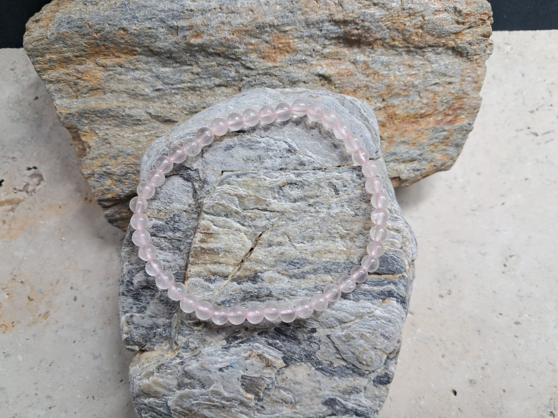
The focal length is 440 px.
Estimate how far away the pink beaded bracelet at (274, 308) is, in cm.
10.7
